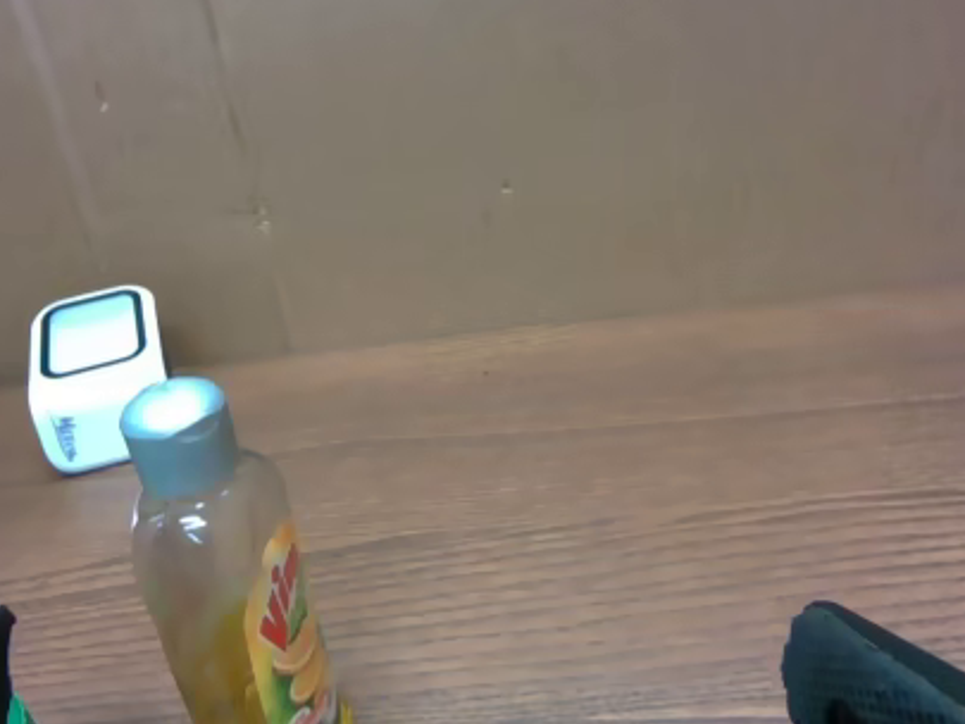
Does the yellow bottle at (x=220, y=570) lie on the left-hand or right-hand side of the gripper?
Left
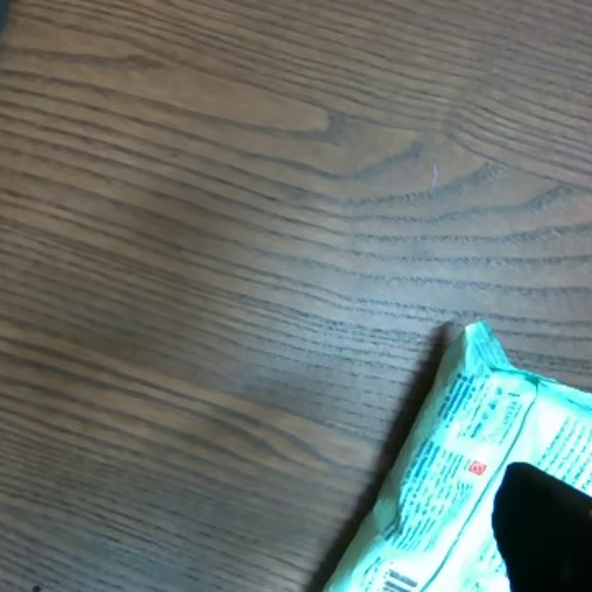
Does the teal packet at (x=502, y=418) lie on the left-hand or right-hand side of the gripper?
Right
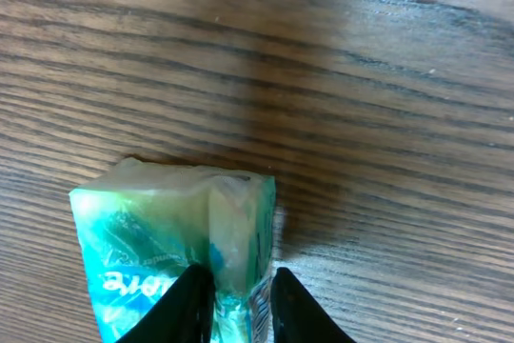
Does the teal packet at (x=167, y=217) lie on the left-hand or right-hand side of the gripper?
Left
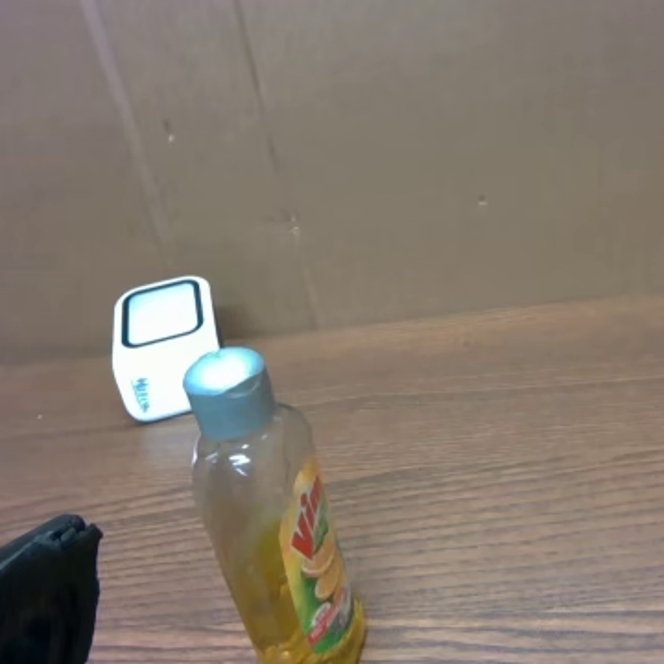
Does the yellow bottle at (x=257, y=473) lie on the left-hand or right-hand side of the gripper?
Left
